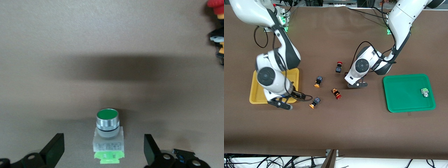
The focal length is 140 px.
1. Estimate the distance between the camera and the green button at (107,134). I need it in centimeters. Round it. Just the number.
16
